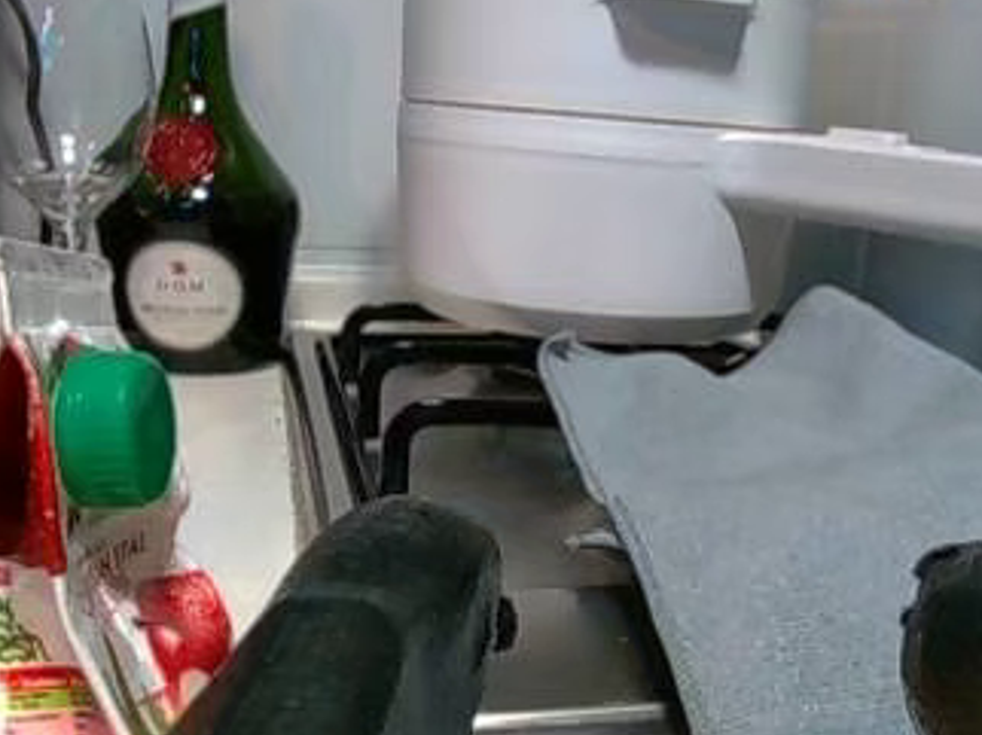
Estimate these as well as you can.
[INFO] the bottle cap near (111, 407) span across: 22 mm
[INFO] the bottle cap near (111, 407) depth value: 206 mm
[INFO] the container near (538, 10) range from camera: 489 mm
